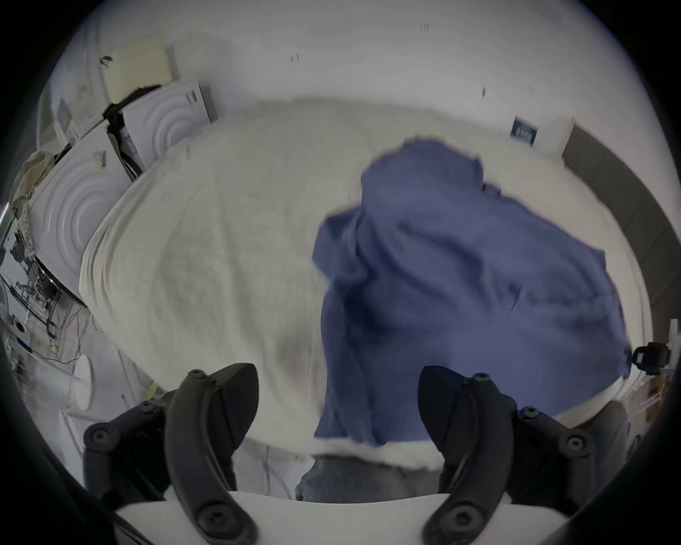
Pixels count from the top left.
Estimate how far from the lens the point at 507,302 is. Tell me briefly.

17.3 cm.

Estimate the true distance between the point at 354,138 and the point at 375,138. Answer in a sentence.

My estimate is 4.9 cm.

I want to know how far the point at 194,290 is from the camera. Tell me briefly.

Estimated at 19.4 cm.

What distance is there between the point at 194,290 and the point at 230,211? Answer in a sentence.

That's roughly 13.0 cm.

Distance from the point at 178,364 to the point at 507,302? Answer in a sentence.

That's roughly 36.1 cm.

